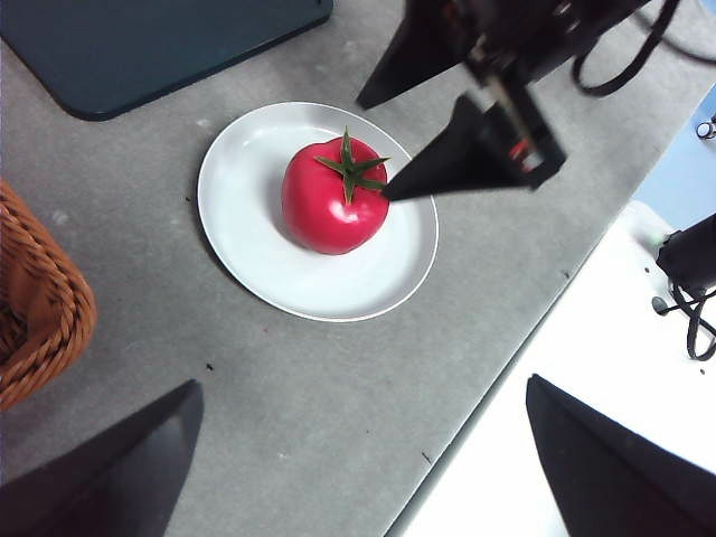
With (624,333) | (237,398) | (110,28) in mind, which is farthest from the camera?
(624,333)

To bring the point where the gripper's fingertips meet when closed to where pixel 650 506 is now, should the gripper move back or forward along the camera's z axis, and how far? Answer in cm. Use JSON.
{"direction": "back", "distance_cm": 4.7}

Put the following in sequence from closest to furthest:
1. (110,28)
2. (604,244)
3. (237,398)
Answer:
(237,398) < (110,28) < (604,244)

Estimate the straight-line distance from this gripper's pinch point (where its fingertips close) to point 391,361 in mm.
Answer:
252

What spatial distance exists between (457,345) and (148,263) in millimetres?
232

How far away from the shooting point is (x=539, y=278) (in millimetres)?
454

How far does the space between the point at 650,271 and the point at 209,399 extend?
0.43 meters

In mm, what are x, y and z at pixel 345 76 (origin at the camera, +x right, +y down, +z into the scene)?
(-20, -176, 466)

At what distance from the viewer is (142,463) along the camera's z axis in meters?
0.10

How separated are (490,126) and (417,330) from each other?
180 mm

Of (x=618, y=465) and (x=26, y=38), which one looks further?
(x=26, y=38)

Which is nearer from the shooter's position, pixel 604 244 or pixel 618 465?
pixel 618 465

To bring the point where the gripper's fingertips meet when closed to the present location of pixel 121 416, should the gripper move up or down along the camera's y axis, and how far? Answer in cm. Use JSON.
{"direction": "down", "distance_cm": 5.6}

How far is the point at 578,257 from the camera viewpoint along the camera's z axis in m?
0.48

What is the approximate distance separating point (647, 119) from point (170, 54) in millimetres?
533

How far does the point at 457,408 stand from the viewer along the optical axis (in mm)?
375

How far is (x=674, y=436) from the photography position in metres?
0.43

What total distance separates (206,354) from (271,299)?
0.181 feet

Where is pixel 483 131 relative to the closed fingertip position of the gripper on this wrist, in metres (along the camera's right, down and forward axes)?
(0.058, -0.099, 0.134)

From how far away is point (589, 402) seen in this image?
1.373 feet

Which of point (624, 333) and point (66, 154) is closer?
point (66, 154)

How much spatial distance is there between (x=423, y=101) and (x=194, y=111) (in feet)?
0.70

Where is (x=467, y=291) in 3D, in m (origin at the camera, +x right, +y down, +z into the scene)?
(0.083, 0.019, 0.421)

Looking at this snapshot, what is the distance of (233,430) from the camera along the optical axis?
0.32 m

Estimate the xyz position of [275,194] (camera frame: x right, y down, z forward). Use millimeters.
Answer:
(-69, -57, 389)

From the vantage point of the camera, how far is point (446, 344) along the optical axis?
0.39 meters

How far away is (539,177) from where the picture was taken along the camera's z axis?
0.26m
